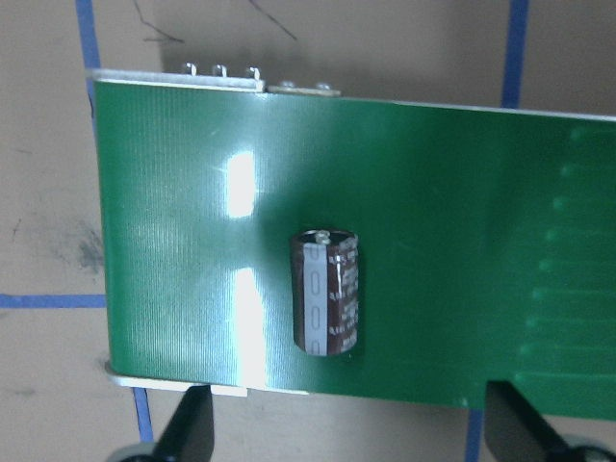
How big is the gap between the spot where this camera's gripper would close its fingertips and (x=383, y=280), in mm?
63

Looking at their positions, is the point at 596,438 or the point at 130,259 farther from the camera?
the point at 596,438

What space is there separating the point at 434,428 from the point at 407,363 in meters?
0.12

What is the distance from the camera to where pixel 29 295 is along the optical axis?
297mm

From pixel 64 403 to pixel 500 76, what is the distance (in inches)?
14.10

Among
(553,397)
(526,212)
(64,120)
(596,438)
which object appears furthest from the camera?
(596,438)

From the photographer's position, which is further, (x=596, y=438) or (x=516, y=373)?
(x=596, y=438)

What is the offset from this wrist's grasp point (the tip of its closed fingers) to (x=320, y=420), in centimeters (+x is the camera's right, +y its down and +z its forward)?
(-0.6, 7.4, 14.9)

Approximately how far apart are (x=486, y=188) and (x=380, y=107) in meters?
0.06

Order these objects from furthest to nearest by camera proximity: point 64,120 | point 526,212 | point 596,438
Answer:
1. point 596,438
2. point 64,120
3. point 526,212

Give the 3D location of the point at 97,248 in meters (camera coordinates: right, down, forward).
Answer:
(-0.138, 0.012, 0.286)

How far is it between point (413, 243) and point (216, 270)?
94 mm

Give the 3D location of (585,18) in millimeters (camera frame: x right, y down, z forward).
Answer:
(145, -112, 234)

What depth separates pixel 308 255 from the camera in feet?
0.65

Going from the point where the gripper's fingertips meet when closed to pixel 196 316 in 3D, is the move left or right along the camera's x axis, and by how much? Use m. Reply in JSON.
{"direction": "left", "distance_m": 0.069}

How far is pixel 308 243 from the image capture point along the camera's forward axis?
0.647 ft

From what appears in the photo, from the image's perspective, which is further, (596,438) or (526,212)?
(596,438)

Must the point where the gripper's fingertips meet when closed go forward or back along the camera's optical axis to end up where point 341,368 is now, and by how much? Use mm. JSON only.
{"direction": "forward", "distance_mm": 61}

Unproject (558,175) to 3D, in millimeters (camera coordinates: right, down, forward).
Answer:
(106, -23, 191)

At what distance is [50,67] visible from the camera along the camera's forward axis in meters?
0.26

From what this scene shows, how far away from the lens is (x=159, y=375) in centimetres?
22.8

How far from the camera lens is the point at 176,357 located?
226 millimetres

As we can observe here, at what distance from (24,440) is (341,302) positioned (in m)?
0.29

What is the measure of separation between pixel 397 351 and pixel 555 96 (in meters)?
0.16

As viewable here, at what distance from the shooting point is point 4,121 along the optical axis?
0.27 metres

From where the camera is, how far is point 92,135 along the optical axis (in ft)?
0.88

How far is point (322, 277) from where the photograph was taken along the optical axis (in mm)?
199
